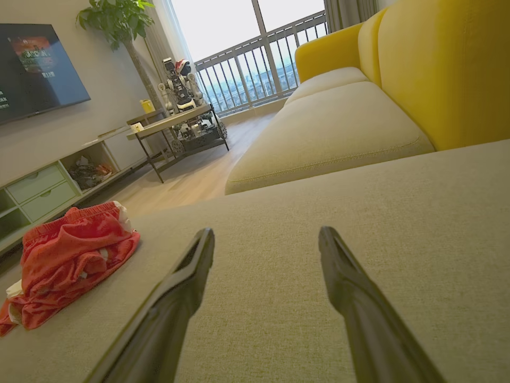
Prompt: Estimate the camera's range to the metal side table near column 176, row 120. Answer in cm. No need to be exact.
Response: 211 centimetres

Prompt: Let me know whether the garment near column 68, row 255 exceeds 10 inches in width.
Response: no

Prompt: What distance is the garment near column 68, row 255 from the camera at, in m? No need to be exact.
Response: 0.37 metres

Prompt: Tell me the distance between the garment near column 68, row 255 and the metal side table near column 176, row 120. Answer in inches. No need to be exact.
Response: 77 inches

